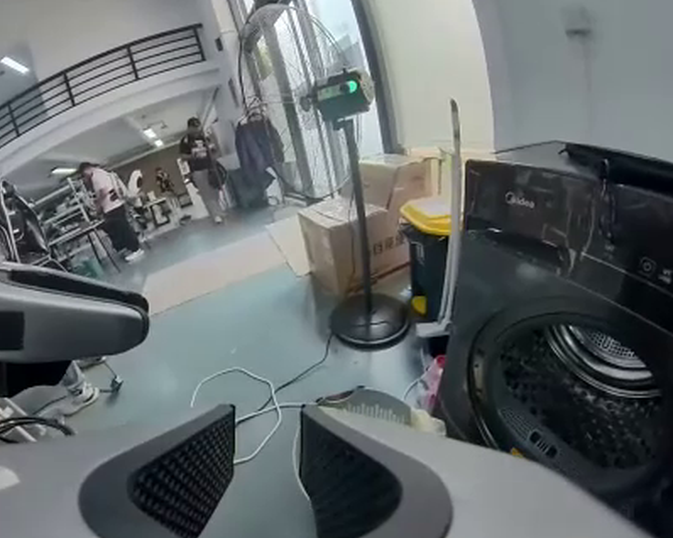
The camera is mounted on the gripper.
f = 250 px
1. What's the camera's distance to pixel 362,208 in feet? Round it. Leave out the unit.
4
2. Length of the straight line joining pixel 124,279 and pixel 208,61 in feet? Round it. Leave out the unit.
13
3. How far off is pixel 208,61 from whoever took this picture in feet? Round it. Leave out the unit.
11
4. I'd like the distance from the camera to pixel 124,279. Measure in feet. Round it. Leave out the unit.
7
5. Estimate depth: pixel 310,151. Measure in feet. Round it. Leave out the unit.
10
